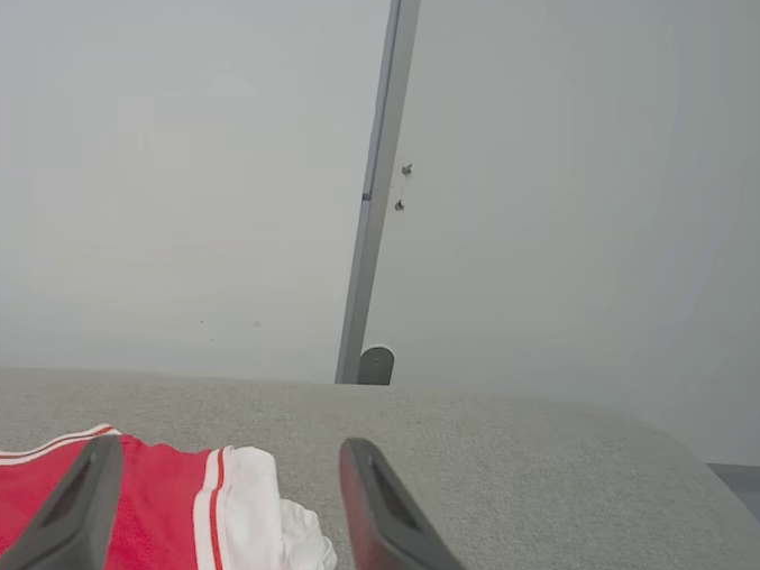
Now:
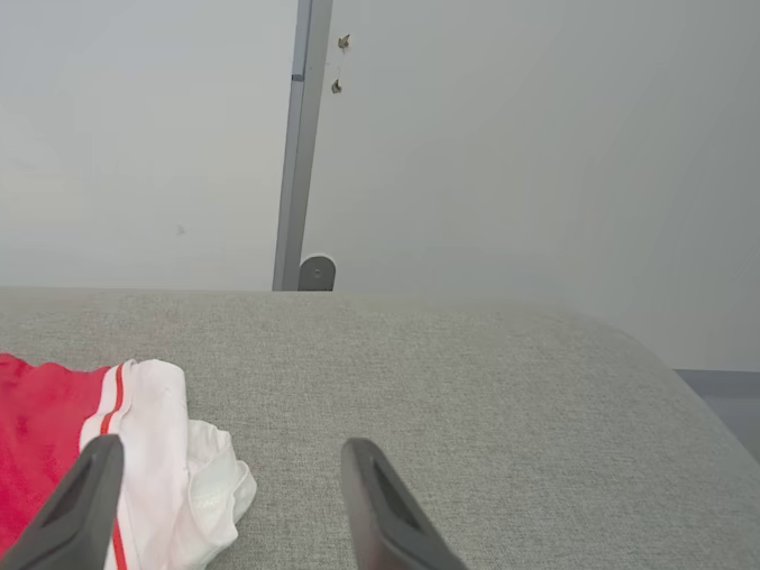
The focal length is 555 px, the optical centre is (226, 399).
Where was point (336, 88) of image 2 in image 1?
[399, 206]
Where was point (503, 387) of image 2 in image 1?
[549, 483]
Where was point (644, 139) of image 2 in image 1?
[688, 251]
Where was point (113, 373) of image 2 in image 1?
[215, 455]
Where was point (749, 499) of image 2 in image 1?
out of view
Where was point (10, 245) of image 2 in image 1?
[109, 331]
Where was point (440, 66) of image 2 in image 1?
[493, 189]
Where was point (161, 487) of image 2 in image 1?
[260, 553]
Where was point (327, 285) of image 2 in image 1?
[386, 375]
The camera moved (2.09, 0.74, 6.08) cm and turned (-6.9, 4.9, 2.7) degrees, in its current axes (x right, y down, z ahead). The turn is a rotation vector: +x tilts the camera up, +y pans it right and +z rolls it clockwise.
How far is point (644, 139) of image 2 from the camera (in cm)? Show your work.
In image 1: (688, 251)
Lens distortion: too large to triangulate
Depth ~ 56.5 cm
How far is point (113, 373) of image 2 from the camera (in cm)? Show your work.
In image 1: (215, 455)
Lens distortion: small
With the camera's turn undone = (215, 455) rotated by (6.9, -4.9, -2.7) degrees = (169, 390)
Shift in x = 169 - 113 = 56 px
Pixels from centre = 169 - 226 = -57 px
Depth = (focal length * move right - pixels from centre * move ahead) / shift = (555 * 2.09 - (-57) * 6.08) / 56 = (1159.95 - (-346.56)) / 56 = 1506.51 / 56 = 26.9 cm
